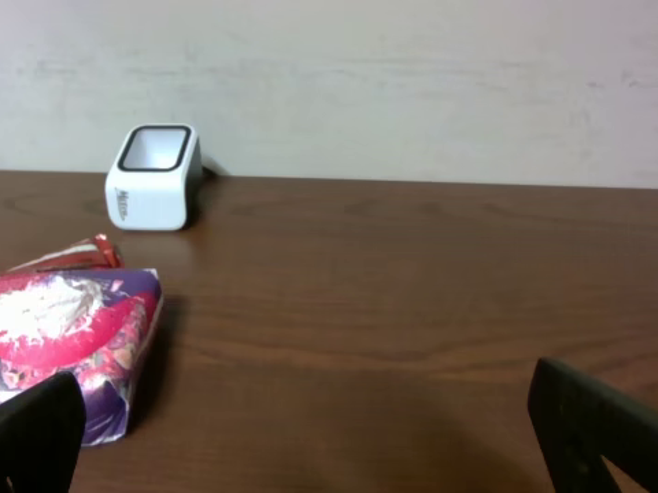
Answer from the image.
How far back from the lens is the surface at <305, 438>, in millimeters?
about 272 millimeters
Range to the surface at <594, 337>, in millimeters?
about 358 millimeters
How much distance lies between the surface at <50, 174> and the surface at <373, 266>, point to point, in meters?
about 0.495 meters
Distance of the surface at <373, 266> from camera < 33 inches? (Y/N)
Y
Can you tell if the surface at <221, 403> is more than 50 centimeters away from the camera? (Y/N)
N
